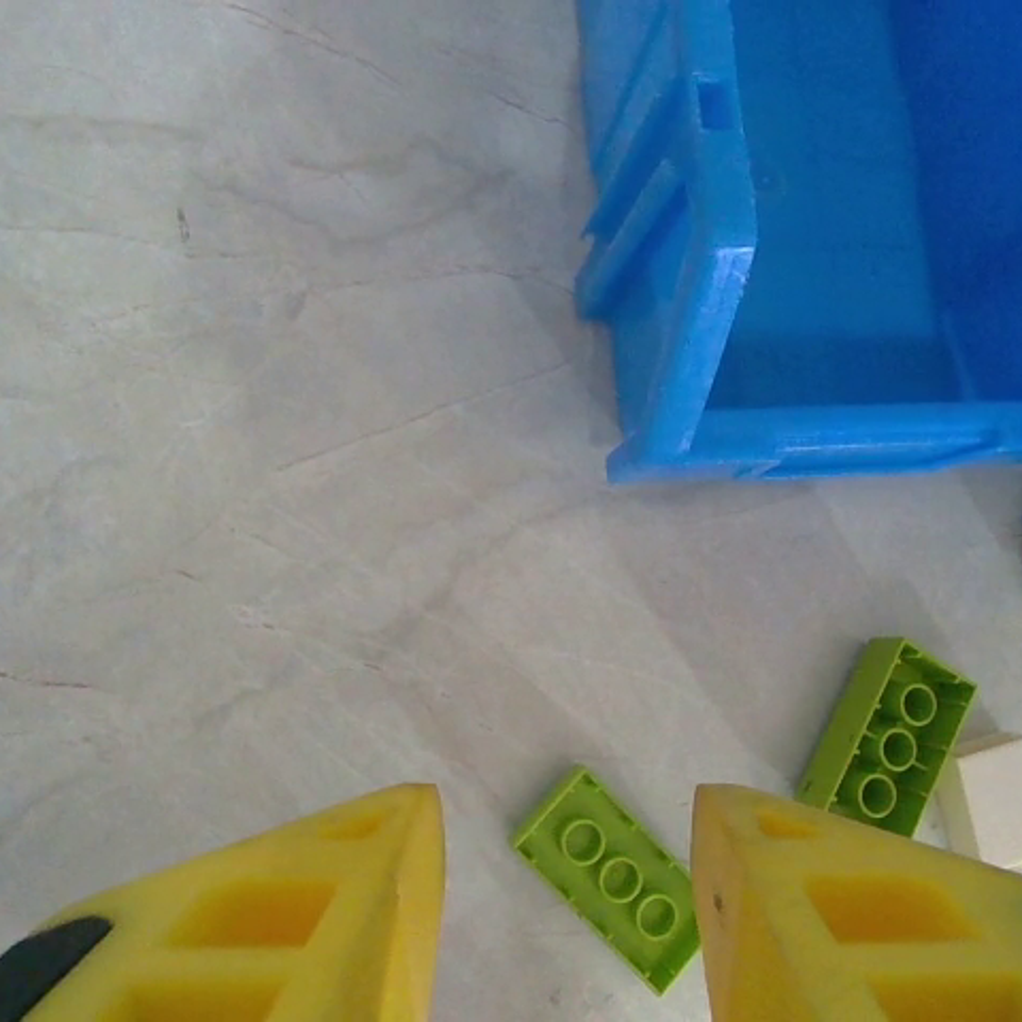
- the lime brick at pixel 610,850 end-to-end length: 6 centimetres
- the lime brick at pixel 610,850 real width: 3 centimetres
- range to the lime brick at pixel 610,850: 25 centimetres
